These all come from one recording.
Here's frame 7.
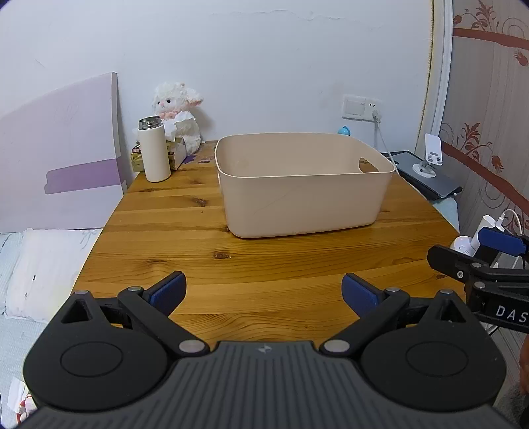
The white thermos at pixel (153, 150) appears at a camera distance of 508 mm.
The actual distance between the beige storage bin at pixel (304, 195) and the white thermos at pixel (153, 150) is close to 371 mm.
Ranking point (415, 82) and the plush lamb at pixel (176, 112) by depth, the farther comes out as point (415, 82).
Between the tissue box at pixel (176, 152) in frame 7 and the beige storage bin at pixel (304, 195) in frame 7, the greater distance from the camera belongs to the tissue box.
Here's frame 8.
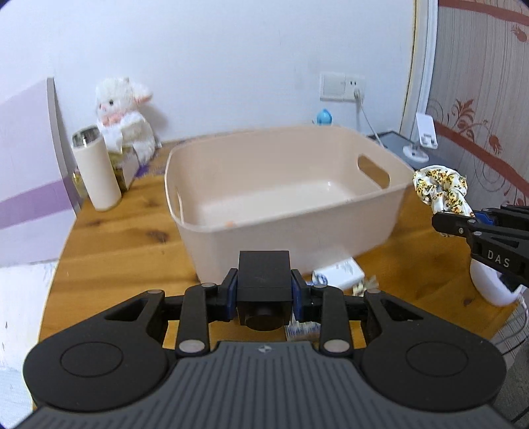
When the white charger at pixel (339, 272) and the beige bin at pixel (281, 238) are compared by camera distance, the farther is the white charger.
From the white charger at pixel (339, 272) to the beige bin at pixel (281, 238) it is 107 mm.
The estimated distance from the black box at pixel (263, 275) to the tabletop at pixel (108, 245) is 319 mm.
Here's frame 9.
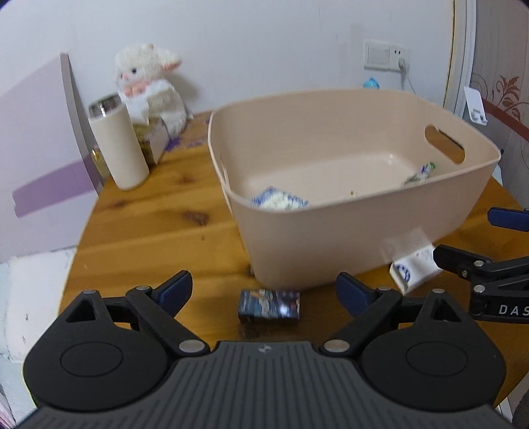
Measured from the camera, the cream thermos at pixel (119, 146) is 312 mm away.
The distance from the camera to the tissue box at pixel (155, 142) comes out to 405 mm.
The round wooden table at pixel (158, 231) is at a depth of 290 mm.
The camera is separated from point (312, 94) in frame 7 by 757 mm.
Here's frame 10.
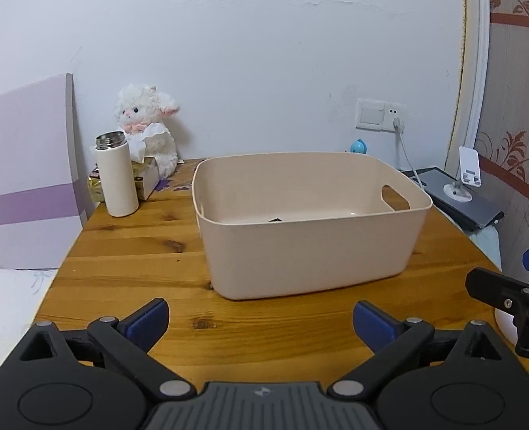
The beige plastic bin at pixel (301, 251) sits 300 mm from the camera.
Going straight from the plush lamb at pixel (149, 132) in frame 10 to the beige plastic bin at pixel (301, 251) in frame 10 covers 470 mm.
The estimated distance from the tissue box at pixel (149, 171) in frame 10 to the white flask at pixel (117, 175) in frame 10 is 118 mm.
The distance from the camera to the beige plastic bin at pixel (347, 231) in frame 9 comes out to 153 mm.
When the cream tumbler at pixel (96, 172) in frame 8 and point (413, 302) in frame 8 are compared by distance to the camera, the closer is point (413, 302) in frame 8.
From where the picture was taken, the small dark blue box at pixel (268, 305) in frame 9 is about 188 mm away.
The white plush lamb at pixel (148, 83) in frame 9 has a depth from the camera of 411 mm.
